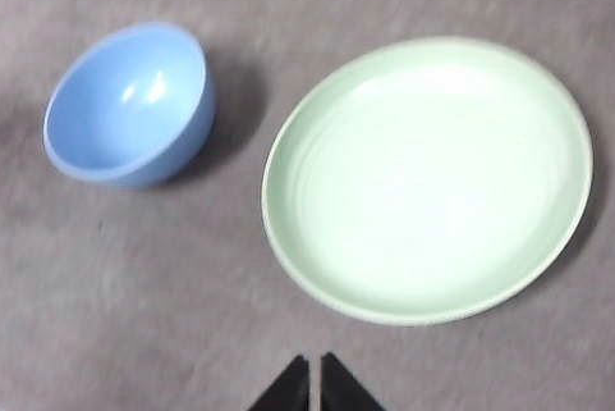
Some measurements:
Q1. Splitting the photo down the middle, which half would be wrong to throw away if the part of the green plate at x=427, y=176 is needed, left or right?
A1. right

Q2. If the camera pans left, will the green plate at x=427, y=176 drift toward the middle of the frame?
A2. no

